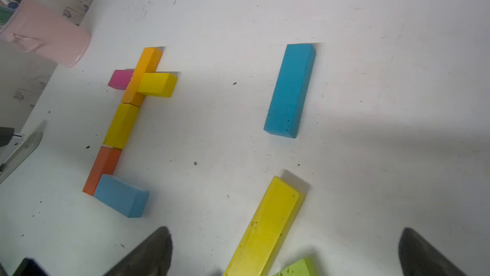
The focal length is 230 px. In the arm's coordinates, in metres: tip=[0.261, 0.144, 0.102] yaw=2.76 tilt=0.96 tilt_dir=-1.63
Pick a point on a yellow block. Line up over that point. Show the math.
Yellow block: pixel (275, 215)
Going straight down, the gripper lands at: (334, 232)
Offset right in the image ≈ -0.044 m
Offset up in the image ≈ 0.011 m
Image right, in the arm's axes = (cos(yaw), sin(yaw)) = (cos(2.76), sin(2.76)) = (-0.928, 0.372)
Image up, in the arm's axes = (-sin(yaw), cos(yaw)) = (-0.372, -0.928)
Move = offset right * image right + offset up * image up = -0.044 * (-0.928, 0.372) + 0.011 * (-0.372, -0.928) = (0.037, -0.027) m
Goal = tip + move = (0.261, 0.144) + (0.037, -0.027) = (0.298, 0.117) m
Length of the move = sqrt(0.037^2 + (-0.027)^2) = 0.046 m
Lined up to begin with (within 0.02 m)? 0.046 >= 0.02, so no
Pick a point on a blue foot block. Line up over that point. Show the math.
Blue foot block: pixel (286, 107)
Going straight down, the gripper lands at: (334, 232)
Offset right in the image ≈ -0.032 m
Offset up in the image ≈ 0.099 m
Image right, in the arm's axes = (cos(yaw), sin(yaw)) = (cos(2.76), sin(2.76)) = (-0.928, 0.372)
Image up, in the arm's axes = (-sin(yaw), cos(yaw)) = (-0.372, -0.928)
Move = offset right * image right + offset up * image up = -0.032 * (-0.928, 0.372) + 0.099 * (-0.372, -0.928) = (-0.007, -0.104) m
Goal = tip + move = (0.261, 0.144) + (-0.007, -0.104) = (0.254, 0.040) m
Length of the move = sqrt((-0.007)^2 + (-0.104)^2) = 0.104 m
Lined up to begin with (within 0.02 m)? 0.104 >= 0.02, so no
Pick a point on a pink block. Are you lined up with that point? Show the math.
Pink block: pixel (121, 75)
Going straight down, the gripper lands at: (334, 232)
Offset right in the image ≈ -0.334 m
Offset up in the image ≈ 0.213 m
Image right, in the arm's axes = (cos(yaw), sin(yaw)) = (cos(2.76), sin(2.76)) = (-0.928, 0.372)
Image up, in the arm's axes = (-sin(yaw), cos(yaw)) = (-0.372, -0.928)
Move = offset right * image right + offset up * image up = -0.334 * (-0.928, 0.372) + 0.213 * (-0.372, -0.928) = (0.231, -0.322) m
Goal = tip + move = (0.261, 0.144) + (0.231, -0.322) = (0.492, -0.178) m
Length of the move = sqrt(0.231^2 + (-0.322)^2) = 0.396 m
Lined up (within 0.02 m)? 0.396 >= 0.02, so no
